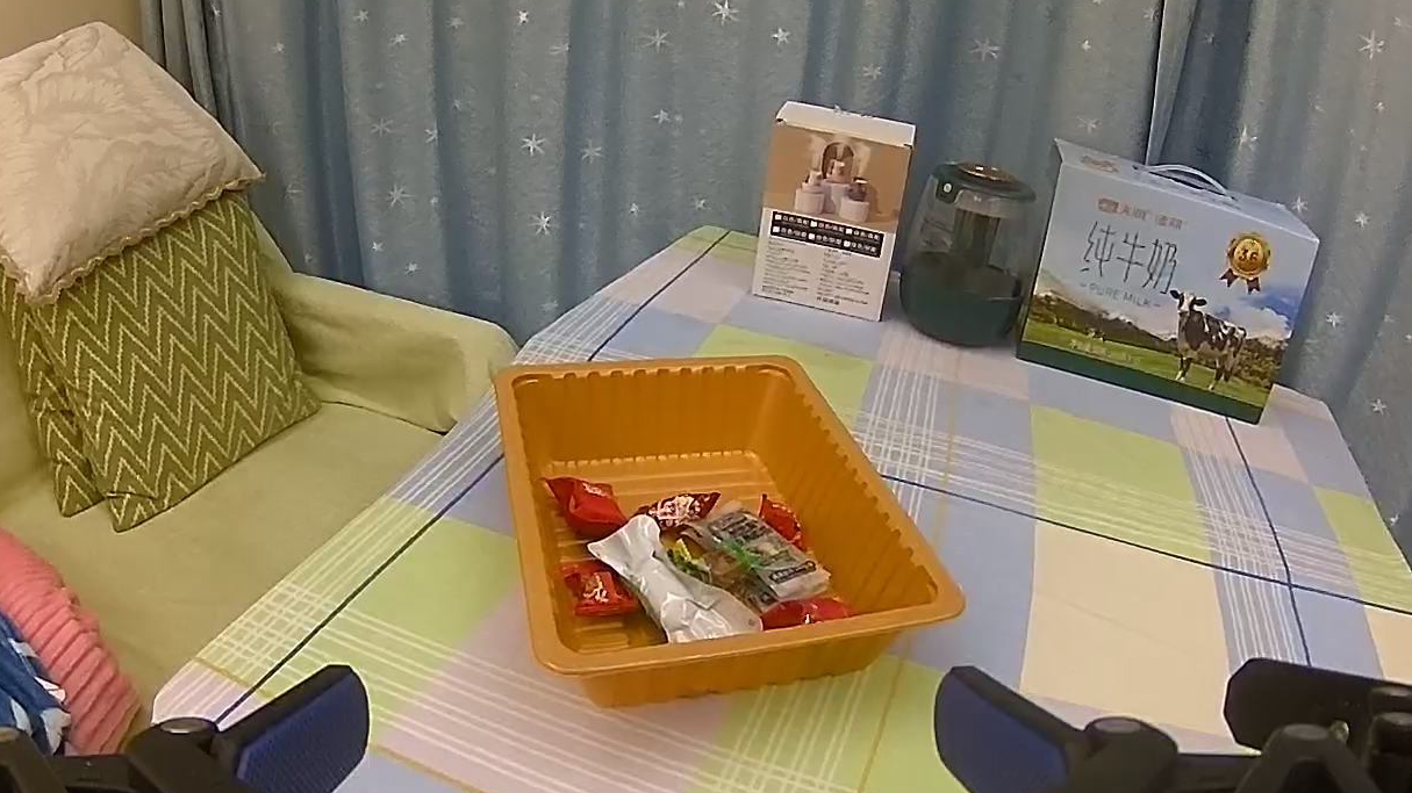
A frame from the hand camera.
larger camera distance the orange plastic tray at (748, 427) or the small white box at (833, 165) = the small white box
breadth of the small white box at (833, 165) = 13.3 centimetres
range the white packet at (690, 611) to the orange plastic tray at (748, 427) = 19.9 centimetres
